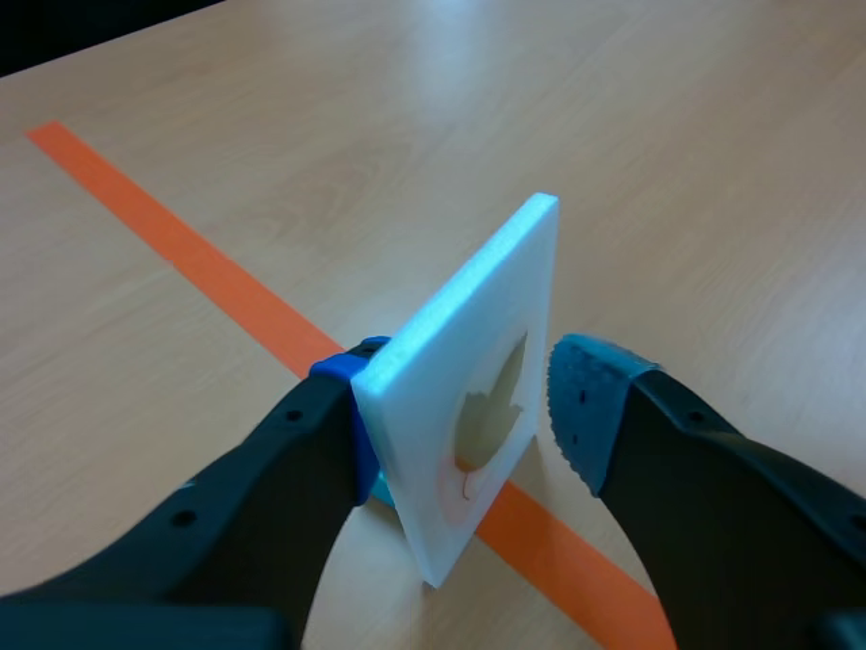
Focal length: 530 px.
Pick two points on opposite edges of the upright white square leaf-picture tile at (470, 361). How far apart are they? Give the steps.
Actual size ≈ 7.5 cm
Endpoints: (391, 490), (558, 221)
Apparent size = √((558 - 391)² + (490 - 221)²) = 317 px
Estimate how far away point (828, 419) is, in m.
0.18
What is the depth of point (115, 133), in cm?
32.2
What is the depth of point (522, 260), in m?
0.12
